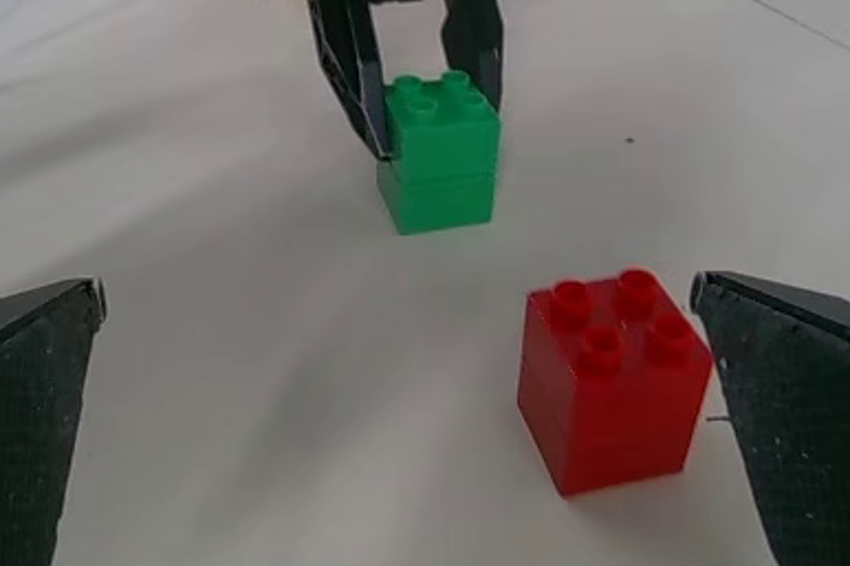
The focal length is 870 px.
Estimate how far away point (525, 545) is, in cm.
18.7
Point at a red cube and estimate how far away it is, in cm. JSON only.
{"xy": [617, 366], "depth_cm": 17.4}
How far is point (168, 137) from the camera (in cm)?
33.1
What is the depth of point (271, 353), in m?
0.236
